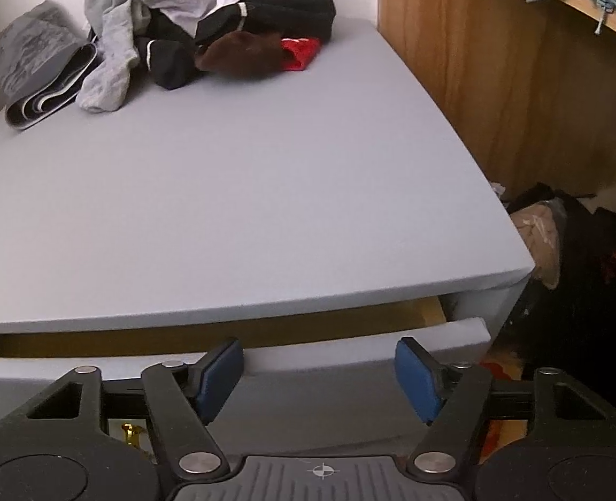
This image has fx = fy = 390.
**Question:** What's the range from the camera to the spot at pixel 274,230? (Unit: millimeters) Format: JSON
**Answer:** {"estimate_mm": 180}

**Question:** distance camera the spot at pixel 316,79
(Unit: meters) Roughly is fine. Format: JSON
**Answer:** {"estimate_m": 0.27}

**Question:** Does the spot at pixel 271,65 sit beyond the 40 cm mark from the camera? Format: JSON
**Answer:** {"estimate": false}

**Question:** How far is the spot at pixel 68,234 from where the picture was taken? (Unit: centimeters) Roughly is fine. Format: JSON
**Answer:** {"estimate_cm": 19}

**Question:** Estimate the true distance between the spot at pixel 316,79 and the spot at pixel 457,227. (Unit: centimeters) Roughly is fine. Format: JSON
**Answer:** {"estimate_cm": 17}

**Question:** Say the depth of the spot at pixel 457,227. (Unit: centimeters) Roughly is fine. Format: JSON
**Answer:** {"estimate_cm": 17}

